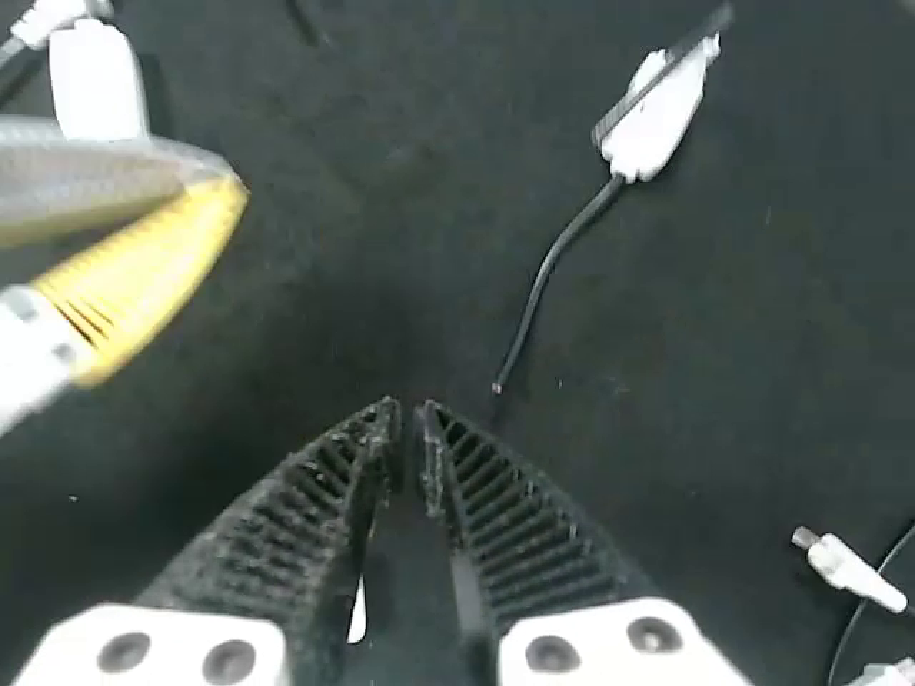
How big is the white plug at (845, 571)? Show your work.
Real size: about 5.2 cm
Endpoints: (796, 529), (893, 612)
Size in pixels = sqrt((893 - 796)^2 + (612 - 529)^2) = 128 px
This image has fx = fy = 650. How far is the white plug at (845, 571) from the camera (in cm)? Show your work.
Depth = focal length * real size / size in pixels = 650 * 5.2 / 128 = 26.4 cm
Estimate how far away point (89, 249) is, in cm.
27.5
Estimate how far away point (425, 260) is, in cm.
29.0
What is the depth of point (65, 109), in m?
0.265
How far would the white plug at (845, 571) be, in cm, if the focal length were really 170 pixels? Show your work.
Depth = focal length * real size / size in pixels = 170 * 5.2 / 128 = 6.9 cm
